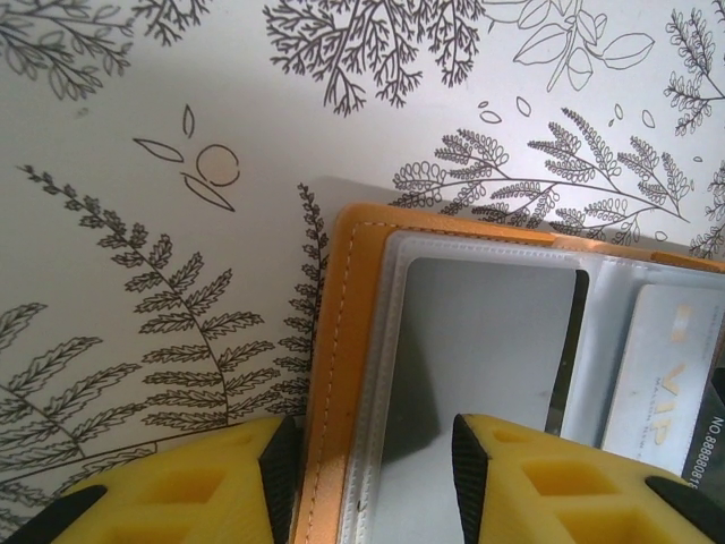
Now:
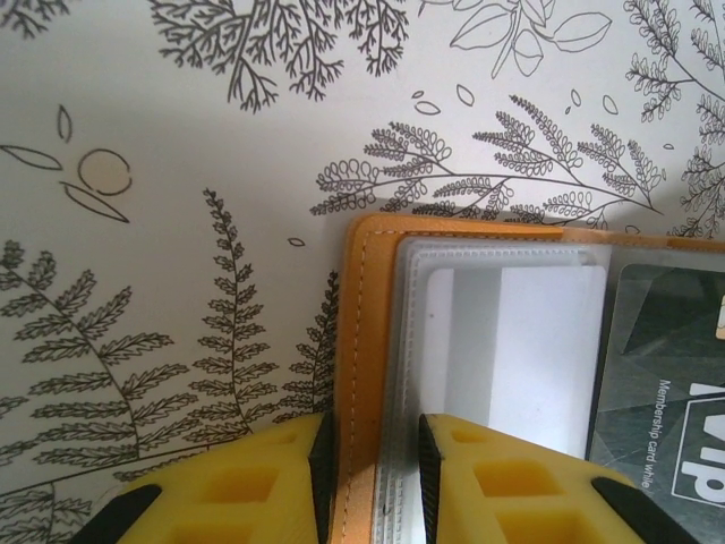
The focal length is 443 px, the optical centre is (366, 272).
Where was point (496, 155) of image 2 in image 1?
[547, 162]
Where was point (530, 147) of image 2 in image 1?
[576, 156]
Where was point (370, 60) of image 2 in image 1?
[445, 72]
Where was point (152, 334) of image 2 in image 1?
[246, 313]
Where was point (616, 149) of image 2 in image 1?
[651, 160]
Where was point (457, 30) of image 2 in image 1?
[520, 46]
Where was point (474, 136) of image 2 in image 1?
[528, 144]
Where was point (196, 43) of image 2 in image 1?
[301, 53]
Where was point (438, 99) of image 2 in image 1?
[500, 109]
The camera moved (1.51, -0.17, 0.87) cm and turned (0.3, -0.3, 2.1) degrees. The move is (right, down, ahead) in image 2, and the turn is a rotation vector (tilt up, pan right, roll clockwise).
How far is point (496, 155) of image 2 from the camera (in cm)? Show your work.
In image 1: (547, 162)
Lens distortion: small
With the camera's turn undone = (547, 162) rotated by (-0.3, 0.3, -2.1) degrees = (545, 158)
Shift in x = 545 − 496 = 49 px
Pixels from centre = 545 − 366 = 179 px
Depth = (focal length × move right − pixels from centre × move ahead) / shift = (443 × 1.51 − 179 × 0.87) / 49 = (668.93 − 155.73) / 49 = 513.2 / 49 = 10.5 cm
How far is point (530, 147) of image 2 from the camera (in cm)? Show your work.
In image 1: (576, 156)
Lens distortion: small
With the camera's turn undone = (576, 156) rotated by (-0.3, 0.3, -2.1) degrees = (574, 151)
Shift in x = 574 − 530 = 44 px
Pixels from centre = 574 − 366 = 208 px
Depth = (focal length × move right − pixels from centre × move ahead) / shift = (443 × 1.51 − 208 × 0.87) / 44 = (668.93 − 180.96) / 44 = 487.97 / 44 = 11.1 cm
